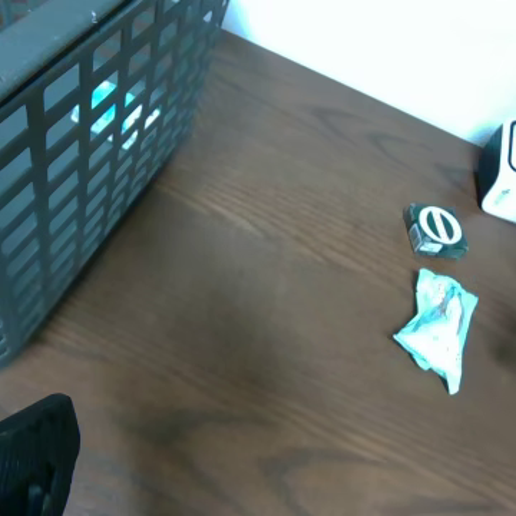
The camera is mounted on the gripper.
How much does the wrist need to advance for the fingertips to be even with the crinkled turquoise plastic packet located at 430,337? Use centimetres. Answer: 29.5 cm
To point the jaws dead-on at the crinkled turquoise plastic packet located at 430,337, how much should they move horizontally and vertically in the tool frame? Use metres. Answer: Right: 0.126 m, down: 0.190 m
